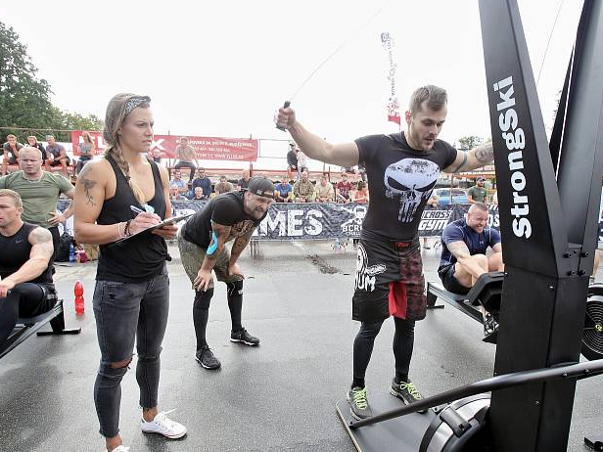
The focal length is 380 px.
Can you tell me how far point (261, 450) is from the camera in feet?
7.13

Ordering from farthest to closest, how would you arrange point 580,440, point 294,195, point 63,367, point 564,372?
point 294,195 > point 63,367 > point 580,440 > point 564,372

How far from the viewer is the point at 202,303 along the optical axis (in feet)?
10.6

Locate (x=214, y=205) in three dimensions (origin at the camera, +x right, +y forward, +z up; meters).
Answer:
(-0.68, 3.07, 0.16)

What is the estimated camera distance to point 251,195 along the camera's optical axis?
9.73 feet

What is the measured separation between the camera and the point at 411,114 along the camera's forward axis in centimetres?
216

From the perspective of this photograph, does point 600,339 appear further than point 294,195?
No

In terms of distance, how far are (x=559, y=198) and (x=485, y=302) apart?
1861 mm

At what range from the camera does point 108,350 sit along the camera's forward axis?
1.89m

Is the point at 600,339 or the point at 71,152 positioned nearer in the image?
the point at 600,339

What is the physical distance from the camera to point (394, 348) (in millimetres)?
2580

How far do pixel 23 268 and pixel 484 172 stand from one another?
55.0ft

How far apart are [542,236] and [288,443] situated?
186cm

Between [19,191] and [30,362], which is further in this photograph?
[19,191]

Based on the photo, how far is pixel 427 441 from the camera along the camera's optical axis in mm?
1405

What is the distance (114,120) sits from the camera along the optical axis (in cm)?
185

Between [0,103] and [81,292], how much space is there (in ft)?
140

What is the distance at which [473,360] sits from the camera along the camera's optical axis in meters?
3.35

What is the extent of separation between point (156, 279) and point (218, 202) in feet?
3.45

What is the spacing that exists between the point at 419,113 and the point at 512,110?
98 cm

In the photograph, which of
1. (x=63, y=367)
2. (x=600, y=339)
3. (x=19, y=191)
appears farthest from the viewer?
(x=19, y=191)

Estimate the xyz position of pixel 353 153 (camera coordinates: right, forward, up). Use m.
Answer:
(0.30, 2.17, 0.41)

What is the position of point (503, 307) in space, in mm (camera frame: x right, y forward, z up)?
(693, 1278, -281)
